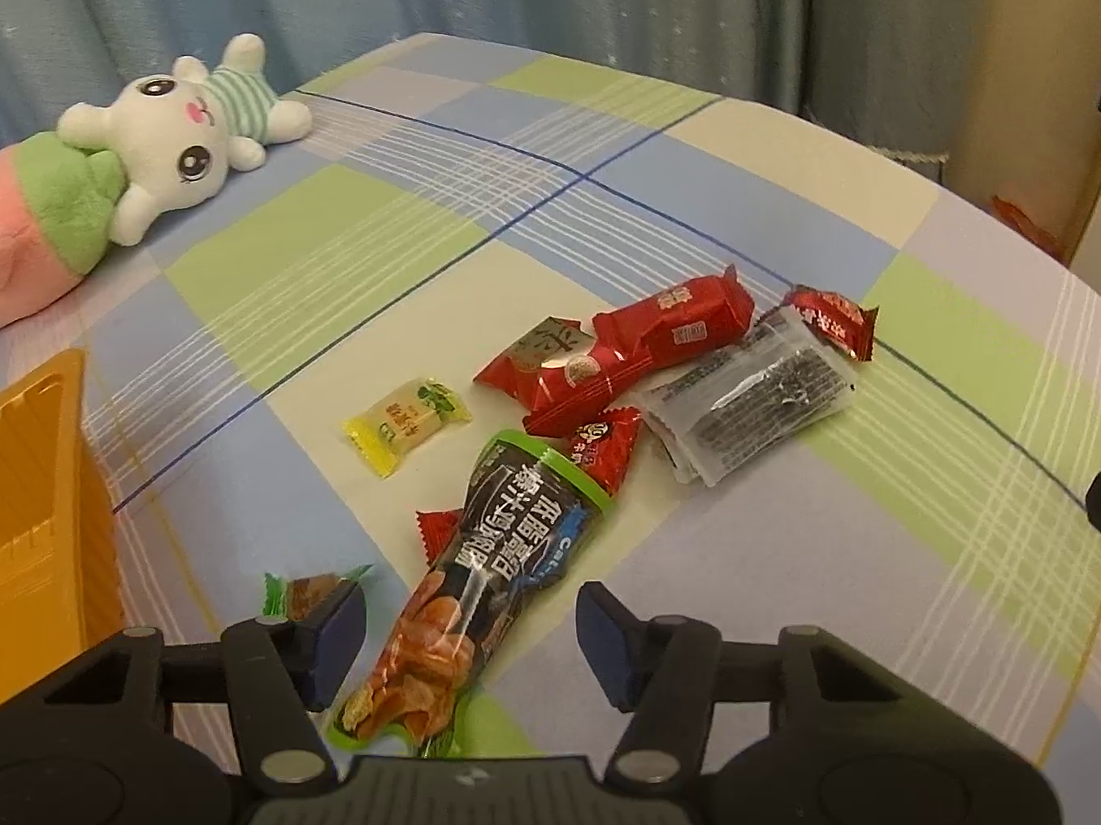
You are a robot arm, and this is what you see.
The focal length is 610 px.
What depth does the camera see the plush rabbit at (122, 168) at?
=> Looks like 36.9 cm.
Along whichever side is longest, how long is the yellow candy at (406, 424)?
=> I'd put the yellow candy at (406, 424) at 4.6 cm.
the long dark chip bag at (487, 574) vs the yellow candy at (406, 424), which is further away
=> The yellow candy, I'd say.
Please report the distance between the lens and the orange tray at (0, 501).
=> Estimated at 24.0 cm.
